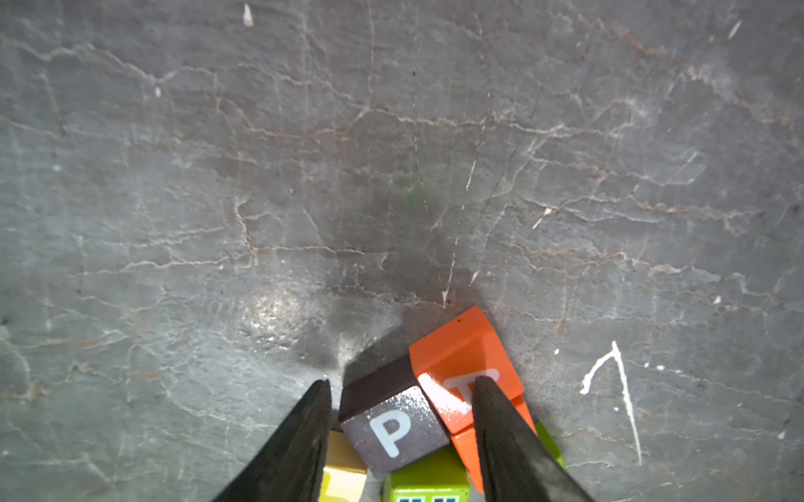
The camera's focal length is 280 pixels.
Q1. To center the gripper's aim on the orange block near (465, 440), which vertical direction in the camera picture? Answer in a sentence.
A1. Going by the hand-eye camera, the hand must shift toward the orange block near (465, 440) down.

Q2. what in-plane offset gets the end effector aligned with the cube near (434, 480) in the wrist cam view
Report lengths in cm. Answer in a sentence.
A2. Centering the claw on the cube near (434, 480) means moving it 1.2 centimetres to the right and 3.5 centimetres down.

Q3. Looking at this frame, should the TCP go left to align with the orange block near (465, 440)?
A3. No

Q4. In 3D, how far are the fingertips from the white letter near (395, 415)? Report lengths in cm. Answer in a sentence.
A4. Distance from the claw tips to the white letter near (395, 415) is estimated at 0.7 centimetres.

